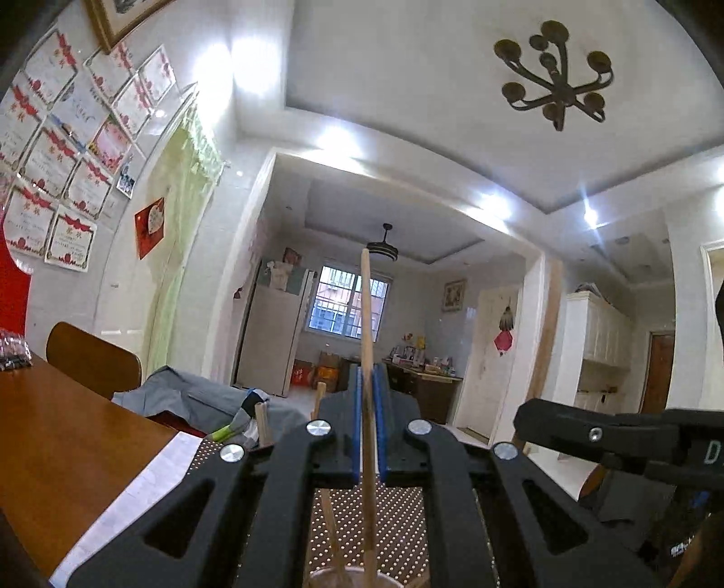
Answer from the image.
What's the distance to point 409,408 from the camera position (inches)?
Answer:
3.6 inches
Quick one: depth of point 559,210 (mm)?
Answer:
2180 millimeters
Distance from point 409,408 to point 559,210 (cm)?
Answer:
301.6 centimeters
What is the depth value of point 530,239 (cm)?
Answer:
281.4 centimeters
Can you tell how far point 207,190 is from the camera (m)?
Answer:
1.802 meters
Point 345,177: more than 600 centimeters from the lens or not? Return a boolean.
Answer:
false
